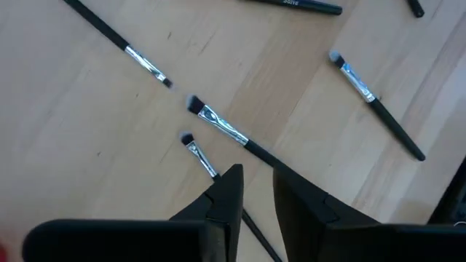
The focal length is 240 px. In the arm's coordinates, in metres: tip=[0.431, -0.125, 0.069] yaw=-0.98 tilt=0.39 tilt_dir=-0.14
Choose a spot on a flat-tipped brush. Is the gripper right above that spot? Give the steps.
Flat-tipped brush: at (218, 125)
Going straight down, the gripper lands at: (224, 153)
Gap right in the image ≈ -0.005 m
Gap up in the image ≈ 0.021 m
Image right, in the arm's axes = (cos(yaw), sin(yaw)) = (cos(-0.98), sin(-0.98)) = (0.557, -0.830)
Image up, in the arm's axes = (-sin(yaw), cos(yaw)) = (0.830, 0.557)
Move = gap right × image right + gap up × image up = -0.005 × (0.557, -0.830) + 0.021 × (0.830, 0.557) = (0.015, 0.016) m
Goal = tip + move = (0.431, -0.125) + (0.015, 0.016) = (0.446, -0.109) m
Length of the move = √(0.015² + 0.016²) = 0.022 m
Lined up (within 0.02 m)? 0.022 ≥ 0.02, so no
